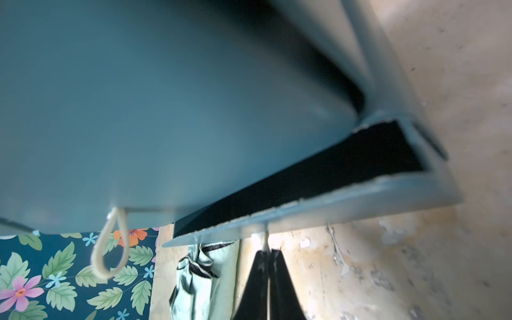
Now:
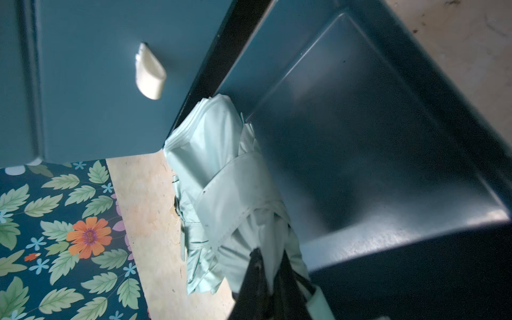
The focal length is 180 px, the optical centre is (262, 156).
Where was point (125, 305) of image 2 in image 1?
[133, 305]
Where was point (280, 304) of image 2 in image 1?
on the gripper
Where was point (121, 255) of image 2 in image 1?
[148, 254]
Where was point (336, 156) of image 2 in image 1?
out of view
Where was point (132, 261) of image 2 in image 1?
[153, 264]
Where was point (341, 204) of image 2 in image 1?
out of view
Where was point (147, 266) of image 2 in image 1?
[159, 285]
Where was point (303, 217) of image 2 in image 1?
out of view
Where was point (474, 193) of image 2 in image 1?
out of view
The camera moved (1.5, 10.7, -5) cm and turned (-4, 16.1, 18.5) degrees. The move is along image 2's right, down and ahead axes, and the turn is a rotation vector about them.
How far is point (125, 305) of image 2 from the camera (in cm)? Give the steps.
In image 1: (133, 305)
Lens distortion: small, but non-square pixels can throw off triangulation
Depth: about 49.4 cm
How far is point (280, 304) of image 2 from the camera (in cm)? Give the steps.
In image 1: it moves with the camera, so can't triangulate
Depth: about 6.2 cm
